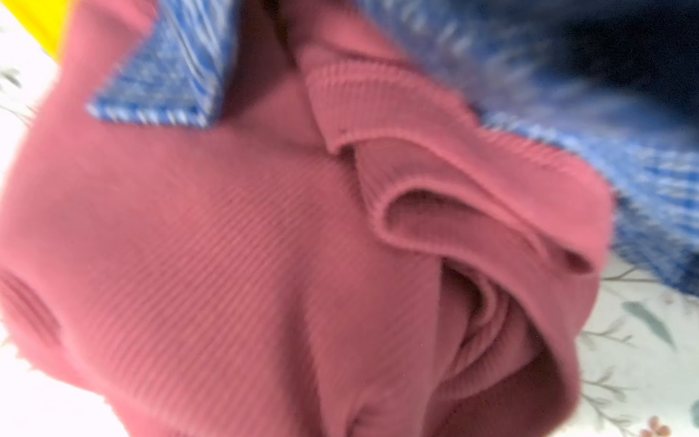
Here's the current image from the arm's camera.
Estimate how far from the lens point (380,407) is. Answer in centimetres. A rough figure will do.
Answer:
6
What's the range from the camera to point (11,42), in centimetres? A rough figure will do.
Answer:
12
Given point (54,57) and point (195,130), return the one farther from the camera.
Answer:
point (54,57)
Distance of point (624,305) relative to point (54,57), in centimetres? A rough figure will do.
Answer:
26
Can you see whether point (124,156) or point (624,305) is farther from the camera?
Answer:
point (624,305)
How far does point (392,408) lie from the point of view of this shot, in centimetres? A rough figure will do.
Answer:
6
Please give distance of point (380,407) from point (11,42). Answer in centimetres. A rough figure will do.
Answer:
17
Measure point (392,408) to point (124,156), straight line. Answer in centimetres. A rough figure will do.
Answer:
7
